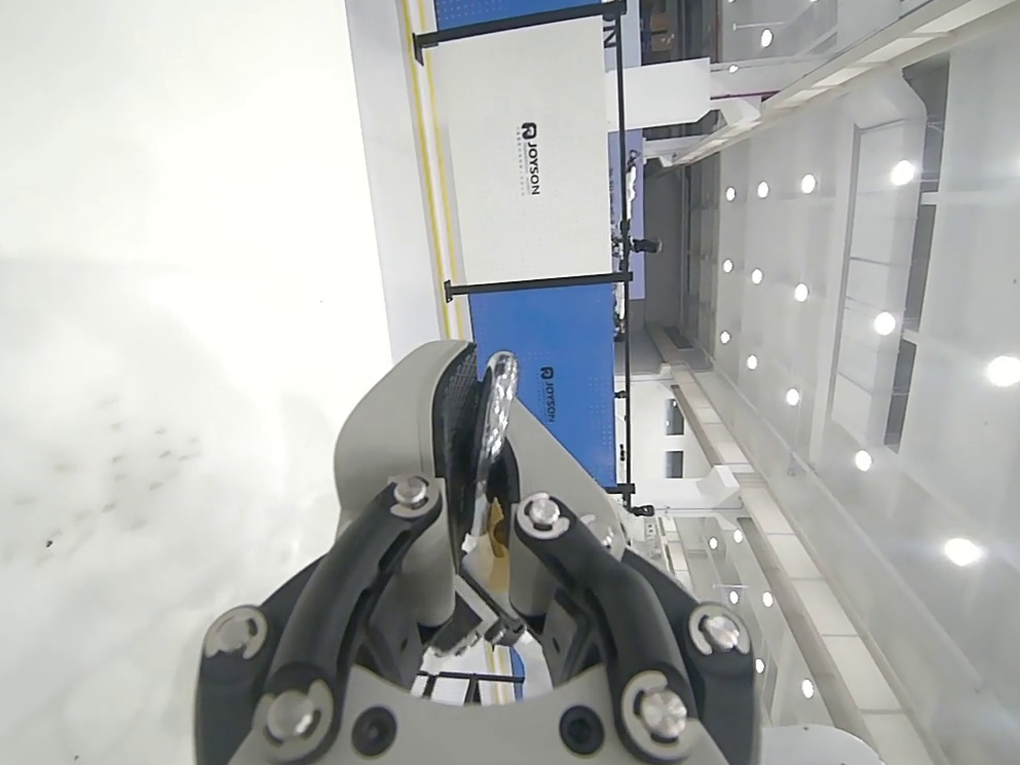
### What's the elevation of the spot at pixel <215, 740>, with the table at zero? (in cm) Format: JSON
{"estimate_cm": 19.0}

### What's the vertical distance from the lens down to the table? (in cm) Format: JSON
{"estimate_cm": 23.5}

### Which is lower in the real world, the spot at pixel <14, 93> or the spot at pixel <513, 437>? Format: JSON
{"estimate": "spot at pixel <14, 93>"}

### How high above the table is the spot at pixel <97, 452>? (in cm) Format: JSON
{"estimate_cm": 0.0}

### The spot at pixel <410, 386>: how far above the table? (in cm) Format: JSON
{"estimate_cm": 19.8}

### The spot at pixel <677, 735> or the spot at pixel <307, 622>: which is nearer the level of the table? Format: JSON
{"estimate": "spot at pixel <307, 622>"}

